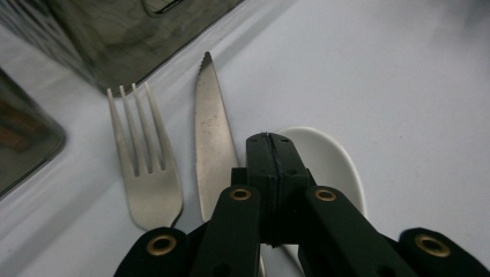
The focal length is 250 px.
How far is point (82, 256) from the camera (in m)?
0.100
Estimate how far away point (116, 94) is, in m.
0.136
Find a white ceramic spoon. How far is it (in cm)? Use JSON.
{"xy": [338, 167], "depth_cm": 11.6}
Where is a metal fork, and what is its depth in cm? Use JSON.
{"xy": [143, 173], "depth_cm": 11.4}
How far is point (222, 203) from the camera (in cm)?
6.6
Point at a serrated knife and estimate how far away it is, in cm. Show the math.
Position in the image: (210, 133)
Endpoints: (196, 137), (231, 135)
Apparent span = √((231 - 196)² + (137 - 135)²) = 35 px
Real span ≈ 1.8 cm
Distance from the camera = focal length × real span / apparent span = 250 × 1.8 / 35 = 12.9 cm
